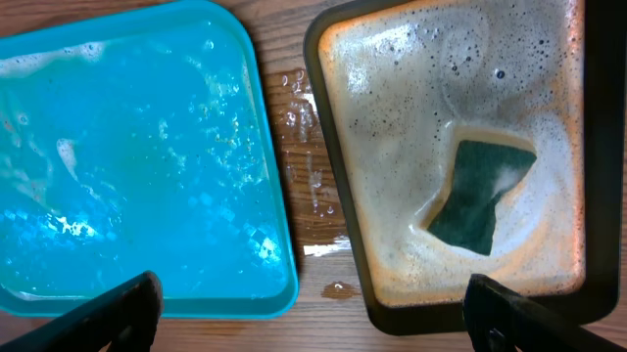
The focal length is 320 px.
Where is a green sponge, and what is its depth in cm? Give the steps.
Location: (480, 197)
Edge pixels: (461, 246), (500, 145)
Span in the image = √((500 − 461)² + (246 − 145)²) = 108 px
True span ≈ 8.3 cm
Depth = focal length × true span / span in the image = 320 × 8.3 / 108 = 24.6 cm
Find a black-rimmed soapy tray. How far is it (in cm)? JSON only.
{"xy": [337, 166], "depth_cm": 26.5}
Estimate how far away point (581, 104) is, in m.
0.22
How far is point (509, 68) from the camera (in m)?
0.22
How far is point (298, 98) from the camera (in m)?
0.27
